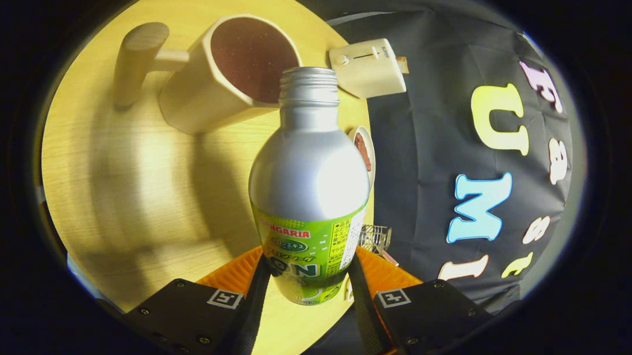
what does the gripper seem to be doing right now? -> It looks like it's gripping or about to grip a bottle over the table.
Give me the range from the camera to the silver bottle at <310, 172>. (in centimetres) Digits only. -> 7.5
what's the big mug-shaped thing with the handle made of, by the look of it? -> looks like light wood
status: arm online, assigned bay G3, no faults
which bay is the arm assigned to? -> bay G3
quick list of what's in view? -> bottle, wooden mug, toy toaster, colored letters, gripper, table, black cloth
